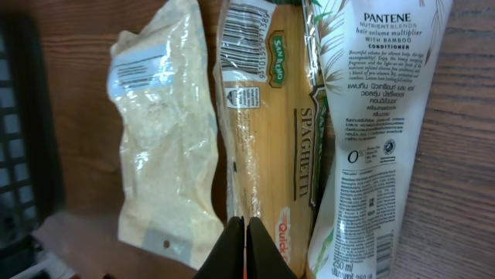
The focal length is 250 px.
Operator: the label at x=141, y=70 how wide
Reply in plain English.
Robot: The span of the label at x=141, y=70 from edge to edge is 0.032 m.
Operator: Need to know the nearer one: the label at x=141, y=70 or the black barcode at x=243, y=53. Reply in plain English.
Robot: In this photo, of the label at x=141, y=70 and the black barcode at x=243, y=53, the one closer to the camera is the black barcode.
